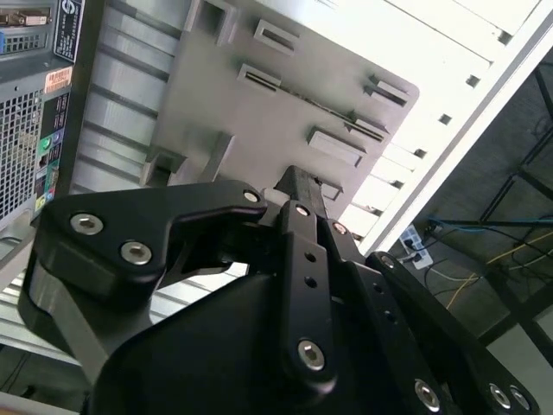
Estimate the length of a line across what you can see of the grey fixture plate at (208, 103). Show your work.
Real span ≈ 21.5 cm
Edge pixels: (173, 65), (371, 167)
Apparent span = √((371 − 173)² + (167 − 65)²) = 223 px
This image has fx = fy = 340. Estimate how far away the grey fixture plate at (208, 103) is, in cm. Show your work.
Distance = focal length × real span ÷ apparent span = 340 × 21.5 ÷ 223 = 32.8 cm
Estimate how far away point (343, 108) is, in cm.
32.2
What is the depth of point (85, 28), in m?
0.28
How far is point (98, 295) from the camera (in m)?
0.07
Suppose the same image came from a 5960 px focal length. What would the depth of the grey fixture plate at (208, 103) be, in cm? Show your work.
Distance = focal length × real span ÷ apparent span = 5960 × 21.5 ÷ 223 = 574.6 cm
